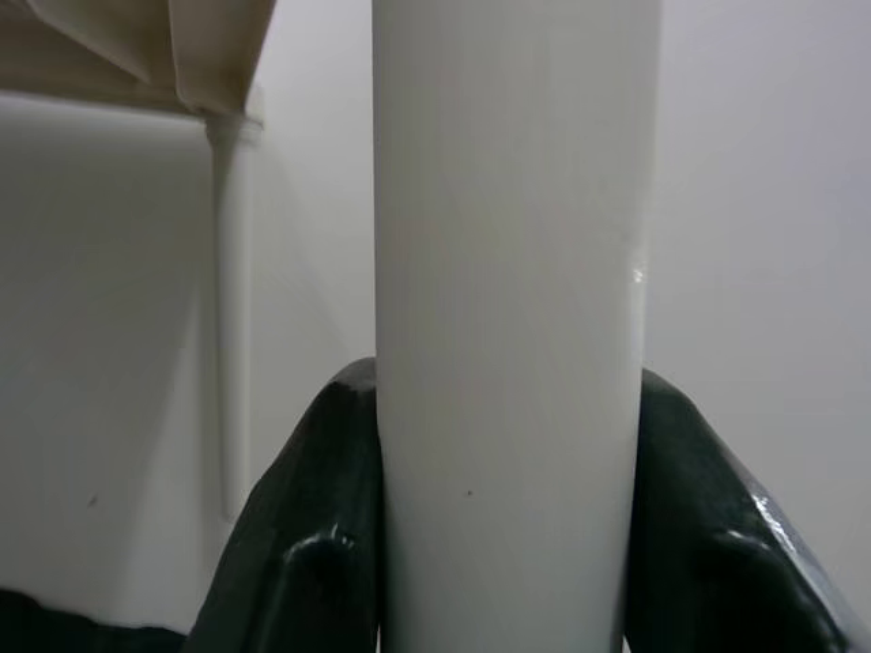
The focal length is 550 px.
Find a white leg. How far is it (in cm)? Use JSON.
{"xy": [515, 102], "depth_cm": 5.9}
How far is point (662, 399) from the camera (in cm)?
6.9
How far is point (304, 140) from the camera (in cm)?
47.0
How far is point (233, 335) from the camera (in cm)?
54.3
